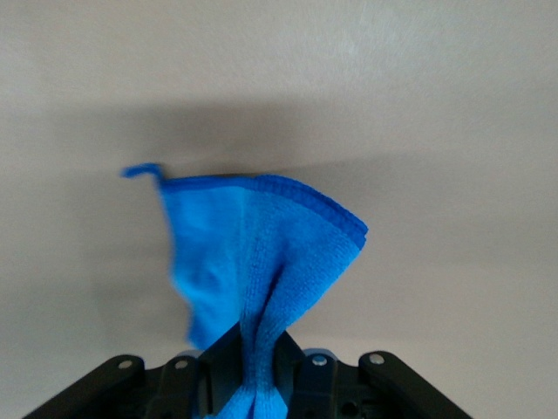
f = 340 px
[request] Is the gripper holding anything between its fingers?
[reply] Yes, it is.
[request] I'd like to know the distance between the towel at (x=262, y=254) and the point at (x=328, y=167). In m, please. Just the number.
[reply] 0.113
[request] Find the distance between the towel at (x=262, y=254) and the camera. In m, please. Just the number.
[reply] 0.135
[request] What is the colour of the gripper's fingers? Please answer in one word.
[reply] Black
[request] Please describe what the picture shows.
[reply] A two-fingered black gripper is pinching a blue cloth above a plain, pale surface.
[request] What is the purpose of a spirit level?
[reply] A spirit level is used to check whether a surface is horizontal or vertical.
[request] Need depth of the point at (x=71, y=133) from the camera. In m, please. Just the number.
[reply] 0.224
